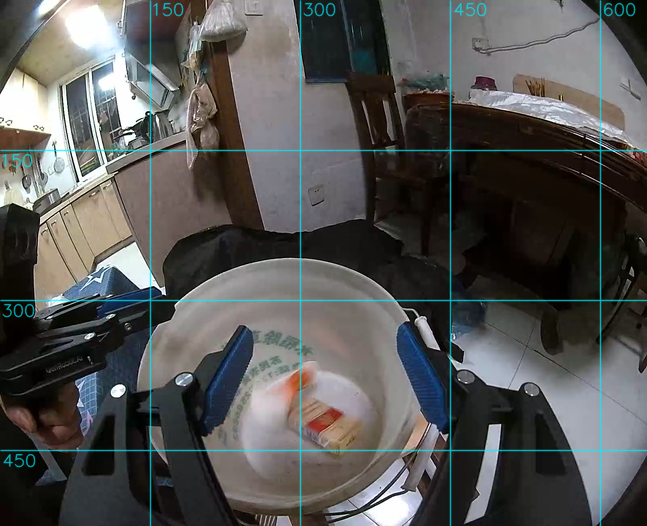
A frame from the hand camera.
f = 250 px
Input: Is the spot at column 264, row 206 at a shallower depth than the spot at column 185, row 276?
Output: No
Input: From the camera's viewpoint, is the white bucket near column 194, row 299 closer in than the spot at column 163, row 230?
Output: Yes
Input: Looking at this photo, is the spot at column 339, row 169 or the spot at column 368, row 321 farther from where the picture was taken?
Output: The spot at column 339, row 169 is farther.
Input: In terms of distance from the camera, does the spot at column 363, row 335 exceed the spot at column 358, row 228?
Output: No
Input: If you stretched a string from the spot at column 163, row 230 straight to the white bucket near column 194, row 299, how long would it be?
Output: 103.1 centimetres
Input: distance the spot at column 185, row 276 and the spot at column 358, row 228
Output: Approximately 77.6 centimetres.
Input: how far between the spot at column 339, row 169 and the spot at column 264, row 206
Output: 45.5 centimetres
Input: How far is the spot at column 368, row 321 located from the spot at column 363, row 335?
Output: Around 2.6 centimetres.
